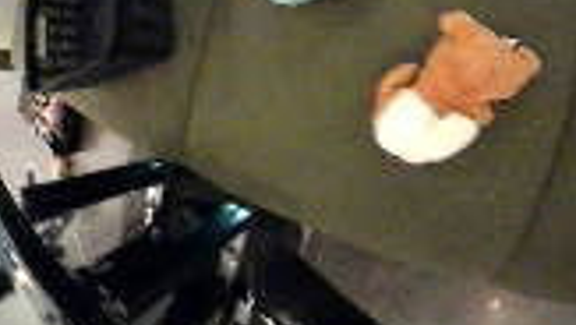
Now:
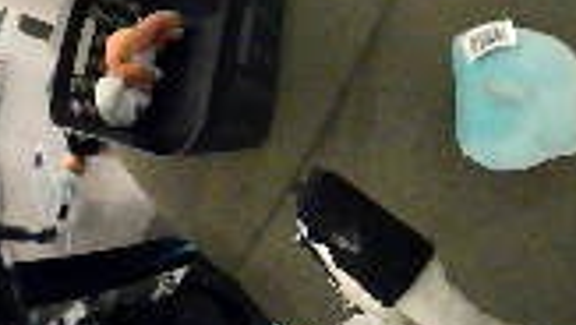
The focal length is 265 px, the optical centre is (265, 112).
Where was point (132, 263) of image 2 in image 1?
[111, 178]
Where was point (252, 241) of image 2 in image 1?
[185, 127]
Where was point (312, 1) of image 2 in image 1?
out of view
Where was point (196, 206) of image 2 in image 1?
[140, 117]
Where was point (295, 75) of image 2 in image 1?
[184, 3]
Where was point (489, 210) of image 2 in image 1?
[325, 42]
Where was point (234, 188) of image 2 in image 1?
[165, 93]
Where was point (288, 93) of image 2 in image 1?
[182, 16]
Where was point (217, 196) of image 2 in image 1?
[156, 104]
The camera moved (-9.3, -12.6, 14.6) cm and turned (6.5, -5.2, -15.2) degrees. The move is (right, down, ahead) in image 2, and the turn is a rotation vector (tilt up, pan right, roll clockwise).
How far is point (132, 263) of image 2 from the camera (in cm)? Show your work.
Same point in image 1: (111, 178)
Lens distortion: too large to triangulate
Depth ≈ 35.1 cm
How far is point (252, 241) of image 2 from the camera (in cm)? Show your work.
Same point in image 1: (185, 127)
Lens distortion: too large to triangulate
Depth ≈ 32.8 cm
